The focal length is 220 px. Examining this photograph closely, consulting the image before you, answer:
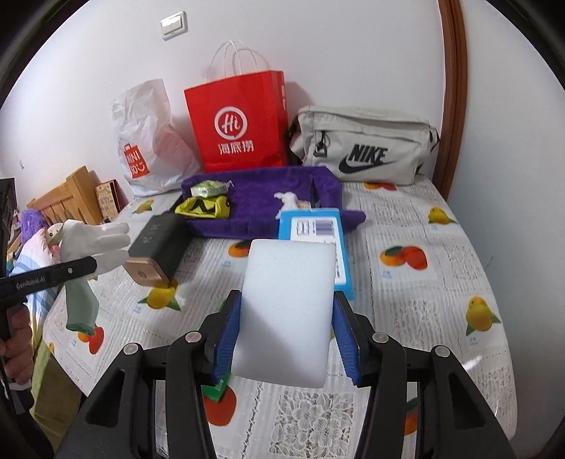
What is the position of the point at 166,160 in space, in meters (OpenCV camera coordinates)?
(-0.314, -0.207, 0.477)

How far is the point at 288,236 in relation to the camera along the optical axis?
285mm

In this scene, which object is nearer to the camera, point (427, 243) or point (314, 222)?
point (314, 222)

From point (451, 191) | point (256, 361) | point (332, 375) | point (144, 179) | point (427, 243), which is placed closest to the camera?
point (256, 361)

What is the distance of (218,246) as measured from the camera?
370 millimetres

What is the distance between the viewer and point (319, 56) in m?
0.417

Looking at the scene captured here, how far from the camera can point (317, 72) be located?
17.76 inches

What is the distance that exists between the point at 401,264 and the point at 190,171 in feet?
1.831

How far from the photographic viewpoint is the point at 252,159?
51.6 cm

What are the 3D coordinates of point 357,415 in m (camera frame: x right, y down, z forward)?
(0.071, 0.178, 0.160)

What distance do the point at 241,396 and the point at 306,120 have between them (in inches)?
20.97

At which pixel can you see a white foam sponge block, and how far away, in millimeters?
[286,307], 107 millimeters

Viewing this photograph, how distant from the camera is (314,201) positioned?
43.2 cm

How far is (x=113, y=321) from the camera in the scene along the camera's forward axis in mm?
256

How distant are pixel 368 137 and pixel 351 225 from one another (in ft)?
0.764

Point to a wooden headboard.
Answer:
[67,201]

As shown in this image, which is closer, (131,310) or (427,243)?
(131,310)

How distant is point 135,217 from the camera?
481 mm

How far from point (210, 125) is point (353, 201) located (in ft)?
1.281
